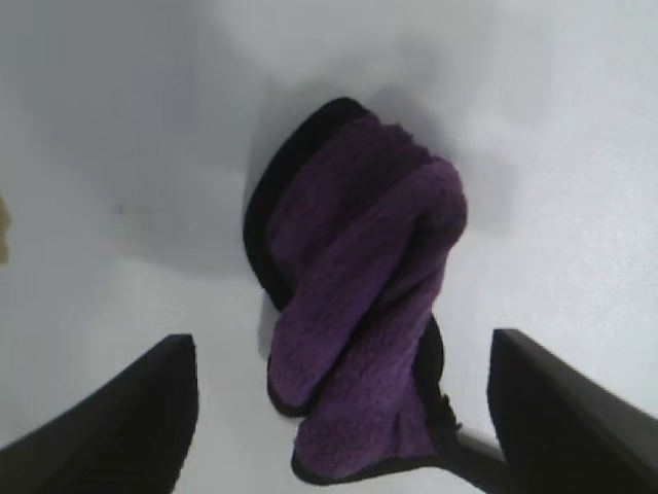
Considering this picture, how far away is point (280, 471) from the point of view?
20.1cm

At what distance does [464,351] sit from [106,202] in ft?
0.429

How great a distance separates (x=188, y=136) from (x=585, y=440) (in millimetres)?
139

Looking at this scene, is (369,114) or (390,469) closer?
(369,114)

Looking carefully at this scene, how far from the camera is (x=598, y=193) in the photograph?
0.505 ft

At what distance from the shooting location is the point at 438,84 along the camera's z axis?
0.151 metres

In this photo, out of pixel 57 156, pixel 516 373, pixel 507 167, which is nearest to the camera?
pixel 516 373

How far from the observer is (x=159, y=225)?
18.2cm

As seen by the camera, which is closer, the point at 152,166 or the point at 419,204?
the point at 419,204

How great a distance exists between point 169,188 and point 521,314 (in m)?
0.122

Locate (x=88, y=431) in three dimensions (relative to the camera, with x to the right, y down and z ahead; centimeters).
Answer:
(-3.6, 2.9, 7.9)

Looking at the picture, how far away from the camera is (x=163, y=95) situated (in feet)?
0.554

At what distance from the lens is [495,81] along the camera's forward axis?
0.149 meters

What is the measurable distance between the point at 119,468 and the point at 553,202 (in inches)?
5.15

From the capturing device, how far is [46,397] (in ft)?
0.681

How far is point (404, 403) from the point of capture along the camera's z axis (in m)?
0.157

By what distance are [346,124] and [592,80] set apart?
0.226 ft

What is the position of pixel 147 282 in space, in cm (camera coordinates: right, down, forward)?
(-6.6, 1.7, 18.9)

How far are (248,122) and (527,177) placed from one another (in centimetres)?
8.6

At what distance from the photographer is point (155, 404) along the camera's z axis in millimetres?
97

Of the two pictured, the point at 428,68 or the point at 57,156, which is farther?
the point at 57,156

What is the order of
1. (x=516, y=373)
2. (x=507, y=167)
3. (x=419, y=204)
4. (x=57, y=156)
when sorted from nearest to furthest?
(x=516, y=373)
(x=419, y=204)
(x=507, y=167)
(x=57, y=156)

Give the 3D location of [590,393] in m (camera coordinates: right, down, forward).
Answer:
(0.043, 0.026, 0.089)
